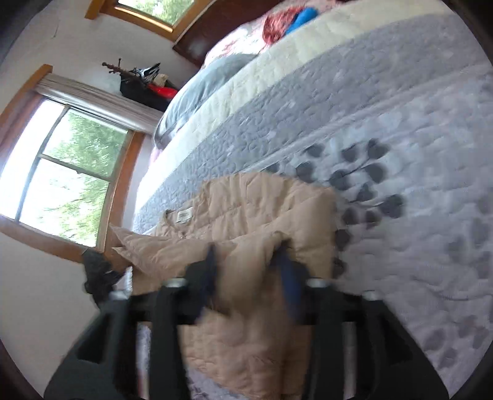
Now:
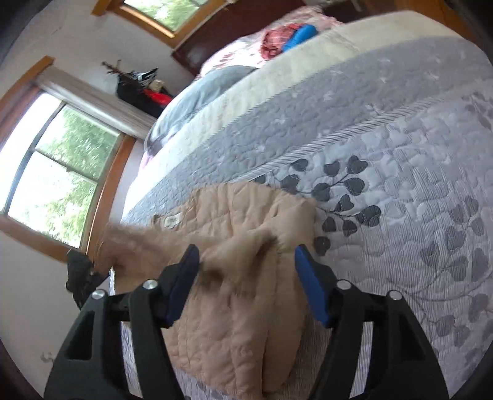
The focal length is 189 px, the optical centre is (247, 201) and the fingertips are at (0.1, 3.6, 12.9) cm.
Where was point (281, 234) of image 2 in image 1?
[298, 229]
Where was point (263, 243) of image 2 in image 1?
[278, 241]
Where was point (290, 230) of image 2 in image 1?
[307, 223]
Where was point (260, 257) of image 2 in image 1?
[276, 256]
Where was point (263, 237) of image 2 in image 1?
[279, 233]
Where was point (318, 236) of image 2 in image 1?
[337, 229]
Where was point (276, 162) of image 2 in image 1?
[289, 148]
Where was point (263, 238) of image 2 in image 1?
[279, 235]
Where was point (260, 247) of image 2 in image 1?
[275, 246]
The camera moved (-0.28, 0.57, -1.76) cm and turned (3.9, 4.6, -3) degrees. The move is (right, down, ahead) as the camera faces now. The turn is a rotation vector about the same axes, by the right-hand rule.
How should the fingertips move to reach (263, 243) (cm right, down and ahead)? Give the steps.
In image 1: (278, 241)
Lens distortion: small
Without the rotation = (278, 241) rotated by (-3.9, -4.6, 3) degrees = (261, 255)
Disparity in y = 255 - 243 = 12 px
Pixels from centre = 255 - 201 = 54 px
Depth = (focal length · move down - pixels from centre · move ahead) / disparity = (189 · 0.57 - 54 · (-1.76)) / 12 = (107.73 - (-95.04)) / 12 = 202.77 / 12 = 16.9 cm
Right of the camera = (x - centre x) · depth / focal length = (263 - 247) · 16.9 / 189 = 1.4 cm
Down from the camera = (y - centre y) · depth / focal length = (243 - 201) · 16.9 / 189 = 3.8 cm
From the fingertips = (right, down, depth) - fingertips = (1.4, 3.8, 16.9) - (0.1, 3.6, 12.9) = (1.3, 0.2, 4.0) cm
Would the fingertips close on that exact spot? no
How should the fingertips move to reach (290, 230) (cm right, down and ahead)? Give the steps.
In image 1: (307, 223)
Lens distortion: small
Without the rotation = (307, 223) rotated by (-3.9, -4.6, 3) degrees = (290, 238)
Disparity in y = 238 - 230 = 8 px, too small to triangulate
Depth ≈ 17.1 cm
Right of the camera = (x - centre x) · depth / focal length = (290 - 247) · 17.1 / 189 = 3.9 cm
Down from the camera = (y - centre y) · depth / focal length = (230 - 201) · 17.1 / 189 = 2.6 cm
From the fingertips = (right, down, depth) - fingertips = (3.9, 2.6, 17.1) - (0.1, 3.6, 12.9) = (3.8, -1.0, 4.2) cm
Would the fingertips close on that exact spot? no
